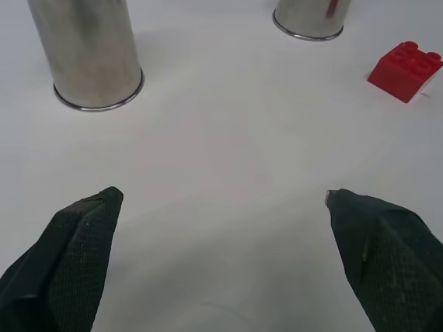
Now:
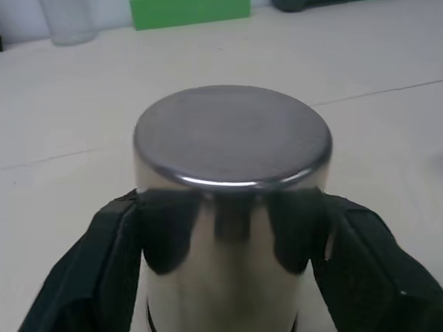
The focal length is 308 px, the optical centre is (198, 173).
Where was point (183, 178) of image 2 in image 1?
out of view
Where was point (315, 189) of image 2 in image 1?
on the gripper
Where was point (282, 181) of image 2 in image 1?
out of view
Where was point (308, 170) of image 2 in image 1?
out of view
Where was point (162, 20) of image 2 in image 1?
out of view
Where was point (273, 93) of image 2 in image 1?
out of view
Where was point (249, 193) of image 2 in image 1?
out of view
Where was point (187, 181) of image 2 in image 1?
out of view
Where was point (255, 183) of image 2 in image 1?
out of view
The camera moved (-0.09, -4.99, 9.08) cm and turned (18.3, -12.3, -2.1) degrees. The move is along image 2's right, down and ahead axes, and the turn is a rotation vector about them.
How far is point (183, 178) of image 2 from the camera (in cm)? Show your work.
Match in image 1: out of view, so can't triangulate
Estimated depth ~ 6.7 cm
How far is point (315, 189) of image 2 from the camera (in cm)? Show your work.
Match in image 1: it moves with the camera, so can't triangulate
Estimated depth ~ 7.2 cm
